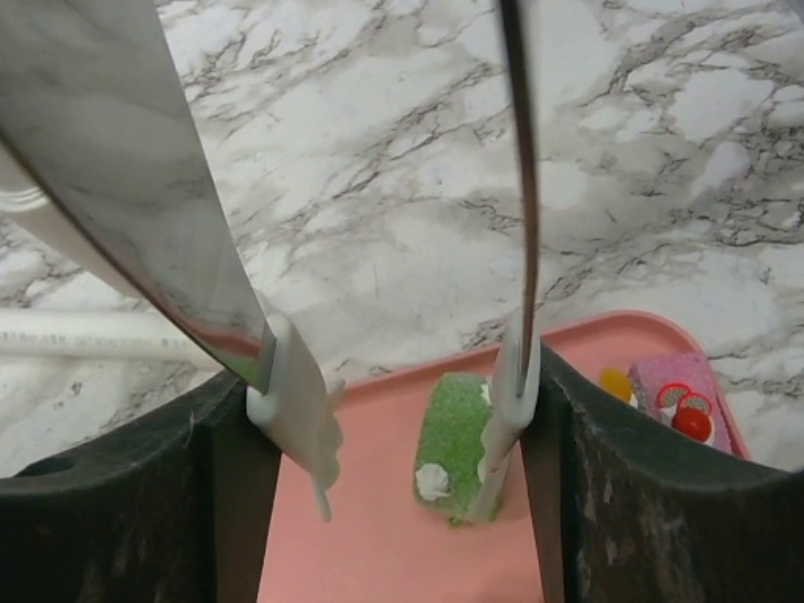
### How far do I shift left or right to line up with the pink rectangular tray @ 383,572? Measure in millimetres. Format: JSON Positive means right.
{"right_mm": -15}

